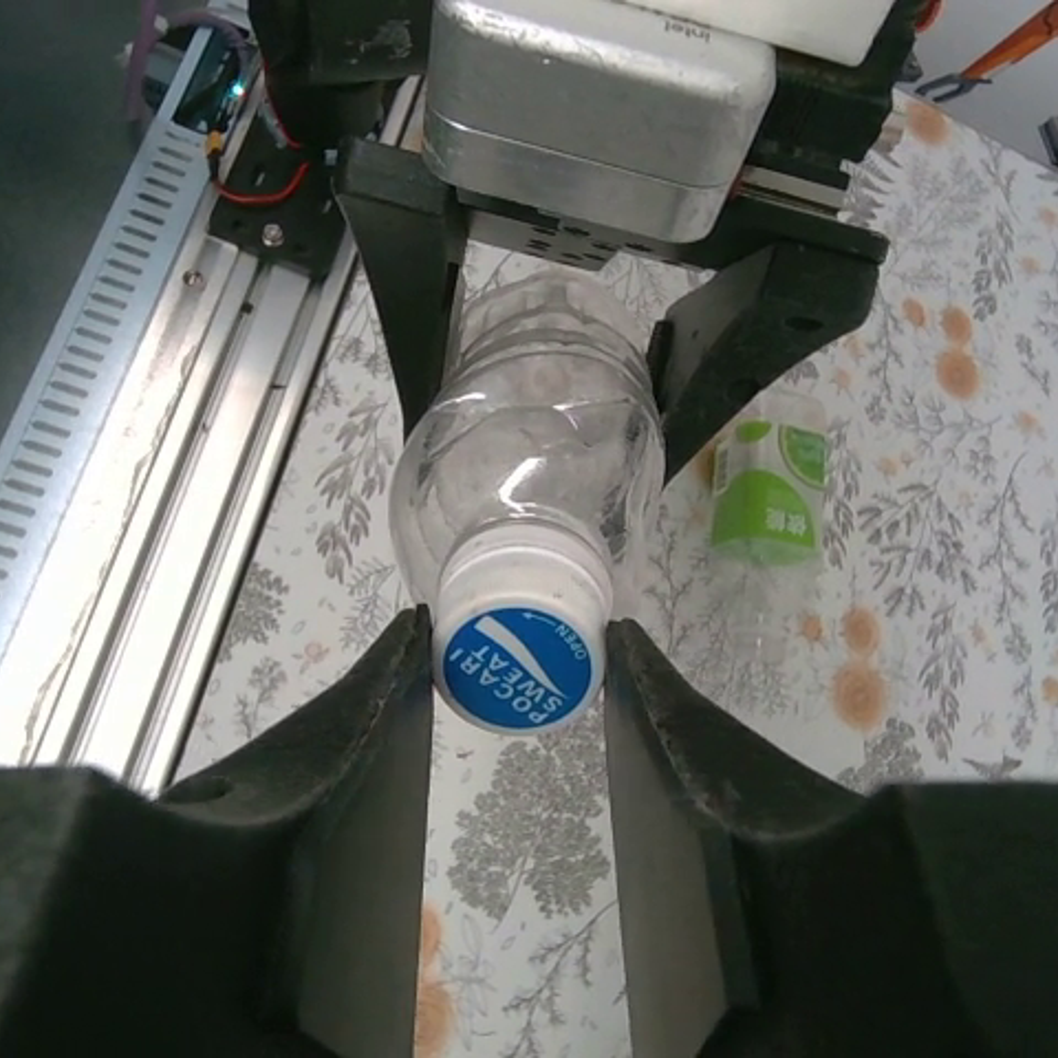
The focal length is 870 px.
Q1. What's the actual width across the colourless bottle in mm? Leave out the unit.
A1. 56

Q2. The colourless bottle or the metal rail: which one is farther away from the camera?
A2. metal rail

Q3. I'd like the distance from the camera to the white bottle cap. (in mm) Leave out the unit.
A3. 136

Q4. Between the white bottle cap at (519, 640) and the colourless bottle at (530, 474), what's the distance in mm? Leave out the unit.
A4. 41

